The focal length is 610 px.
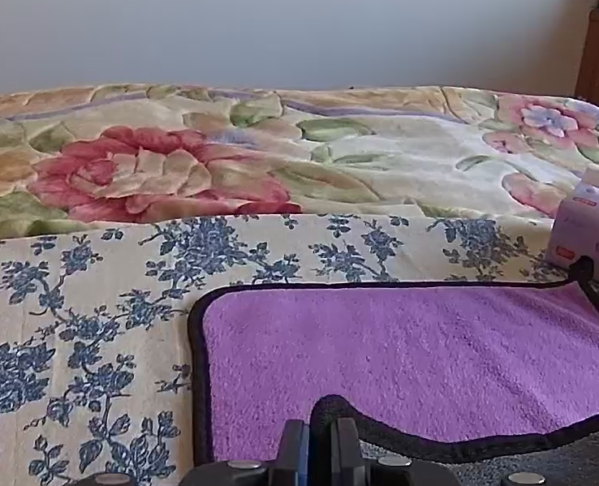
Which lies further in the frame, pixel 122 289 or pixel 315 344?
pixel 122 289

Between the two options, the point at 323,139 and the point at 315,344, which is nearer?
the point at 315,344

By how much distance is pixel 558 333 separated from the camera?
1.201 ft

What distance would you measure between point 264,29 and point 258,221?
47.93 inches

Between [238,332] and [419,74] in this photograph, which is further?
[419,74]

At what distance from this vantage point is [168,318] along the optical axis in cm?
35.4

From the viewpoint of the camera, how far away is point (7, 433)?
25.2 cm

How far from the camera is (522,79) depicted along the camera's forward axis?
176.2 centimetres

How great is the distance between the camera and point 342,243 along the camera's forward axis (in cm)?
46.6

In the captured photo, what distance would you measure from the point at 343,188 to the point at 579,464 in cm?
45.6

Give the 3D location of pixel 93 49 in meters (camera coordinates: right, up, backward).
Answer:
(-0.544, 0.517, -1.480)

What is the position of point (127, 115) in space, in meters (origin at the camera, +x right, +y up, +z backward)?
(-0.222, 0.166, -0.747)

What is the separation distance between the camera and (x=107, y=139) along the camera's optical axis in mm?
686

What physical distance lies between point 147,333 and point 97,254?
109mm

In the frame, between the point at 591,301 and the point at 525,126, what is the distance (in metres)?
0.563

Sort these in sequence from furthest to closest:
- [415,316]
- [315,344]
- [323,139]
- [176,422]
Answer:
[323,139] → [415,316] → [315,344] → [176,422]

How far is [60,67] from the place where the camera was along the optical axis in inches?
58.10

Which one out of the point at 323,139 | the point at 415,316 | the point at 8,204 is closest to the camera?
the point at 415,316

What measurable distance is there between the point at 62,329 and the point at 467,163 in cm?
54.8

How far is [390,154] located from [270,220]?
1.004 feet

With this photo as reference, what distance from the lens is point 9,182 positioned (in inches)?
22.58

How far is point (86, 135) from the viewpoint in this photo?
693 mm

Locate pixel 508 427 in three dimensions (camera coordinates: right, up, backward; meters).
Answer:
(0.105, -0.091, -0.280)
